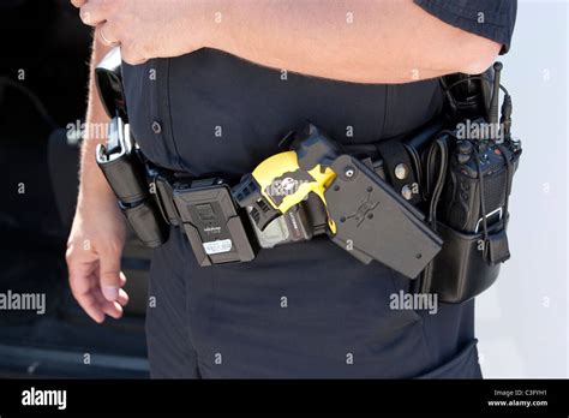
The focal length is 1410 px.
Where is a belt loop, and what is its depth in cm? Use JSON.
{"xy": [166, 199], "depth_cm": 167.1}
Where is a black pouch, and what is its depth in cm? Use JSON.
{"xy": [467, 263], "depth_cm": 162.1}
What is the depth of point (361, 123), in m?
1.56
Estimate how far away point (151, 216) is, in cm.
171.9
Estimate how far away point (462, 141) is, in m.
1.59
